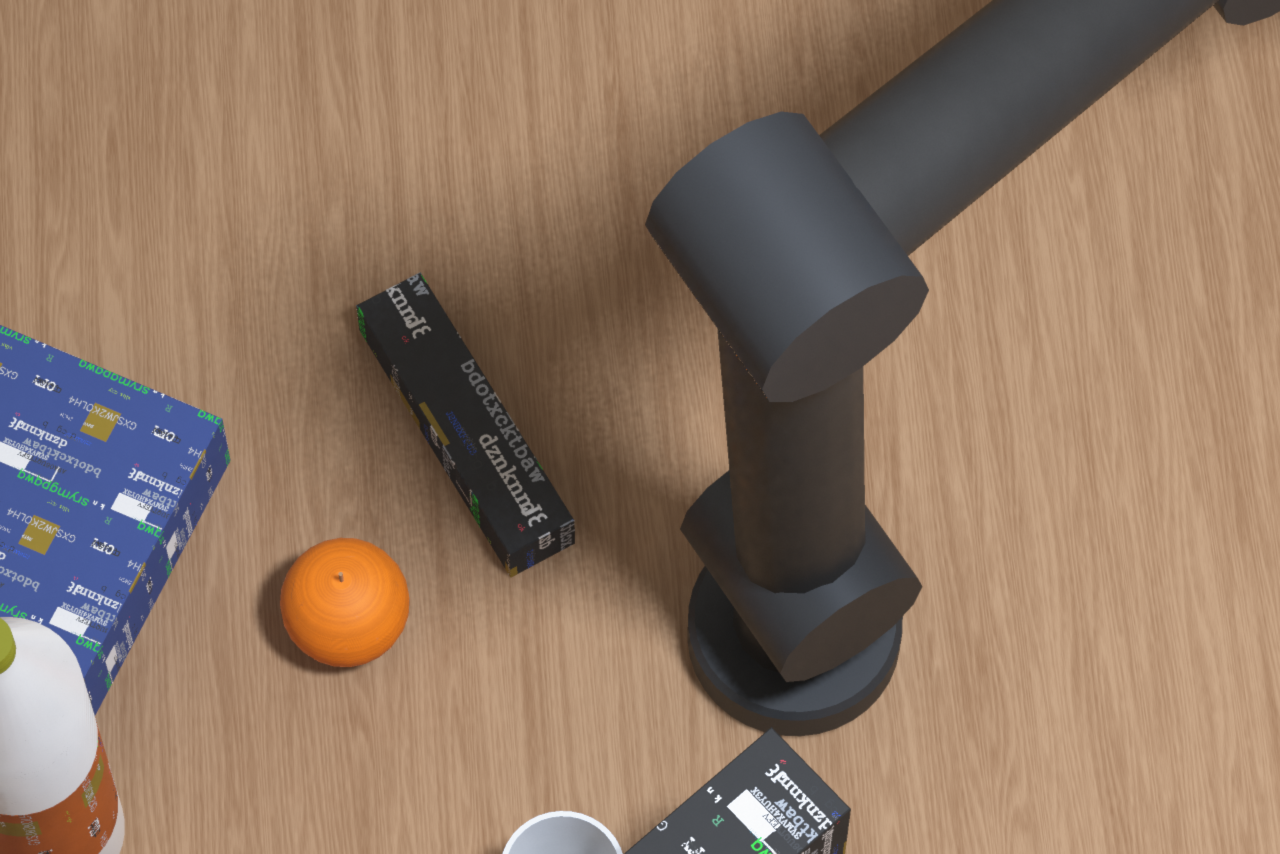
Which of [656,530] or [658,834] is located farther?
[656,530]

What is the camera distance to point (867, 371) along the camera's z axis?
2907mm

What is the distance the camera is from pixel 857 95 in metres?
2.983

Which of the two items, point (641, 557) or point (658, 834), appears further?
point (641, 557)

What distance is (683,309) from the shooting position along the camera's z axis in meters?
2.924

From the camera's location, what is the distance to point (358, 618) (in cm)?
277.2

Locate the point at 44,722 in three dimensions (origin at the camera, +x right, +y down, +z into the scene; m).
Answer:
(-0.321, 0.159, 2.549)

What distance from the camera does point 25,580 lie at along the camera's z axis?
2780 millimetres

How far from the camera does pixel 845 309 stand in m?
2.270

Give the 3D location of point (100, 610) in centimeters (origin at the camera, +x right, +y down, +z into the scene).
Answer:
(-31.6, 10.7, 277.3)

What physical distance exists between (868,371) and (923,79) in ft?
1.792

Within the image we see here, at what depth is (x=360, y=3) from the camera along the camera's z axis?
9.872 feet

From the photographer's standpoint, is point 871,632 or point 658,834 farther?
point 871,632

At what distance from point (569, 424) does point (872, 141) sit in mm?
595

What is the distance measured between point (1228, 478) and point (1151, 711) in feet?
0.524

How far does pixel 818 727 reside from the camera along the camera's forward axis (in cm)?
279.8

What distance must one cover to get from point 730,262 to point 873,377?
0.632m
